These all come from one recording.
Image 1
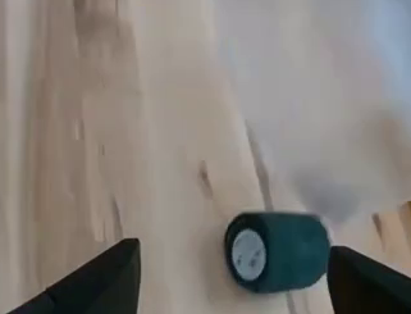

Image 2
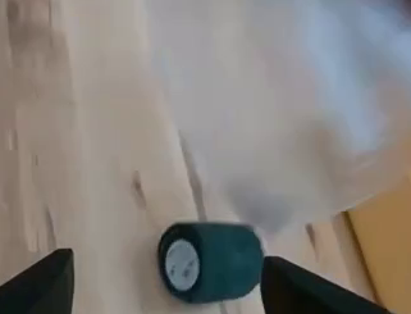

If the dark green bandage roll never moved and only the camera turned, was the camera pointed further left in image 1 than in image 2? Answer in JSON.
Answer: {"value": "yes"}
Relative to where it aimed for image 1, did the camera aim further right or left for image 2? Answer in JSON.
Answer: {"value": "right"}
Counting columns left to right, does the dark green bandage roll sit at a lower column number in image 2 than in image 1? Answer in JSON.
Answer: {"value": "yes"}
